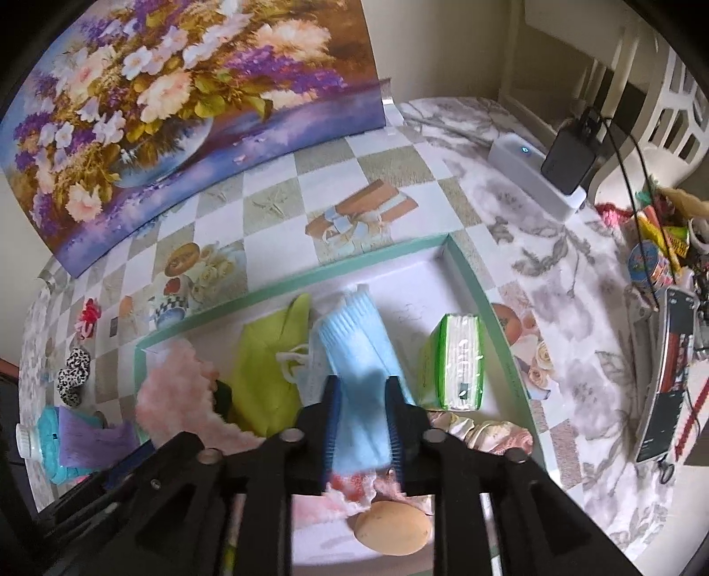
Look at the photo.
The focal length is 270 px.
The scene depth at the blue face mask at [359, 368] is 13.3 cm.
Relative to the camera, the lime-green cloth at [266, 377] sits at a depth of 18.4 cm.
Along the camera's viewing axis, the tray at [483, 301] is 17.2 cm out.
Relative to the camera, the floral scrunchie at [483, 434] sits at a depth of 13.9 cm.
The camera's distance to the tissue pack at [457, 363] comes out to 12.2 cm.
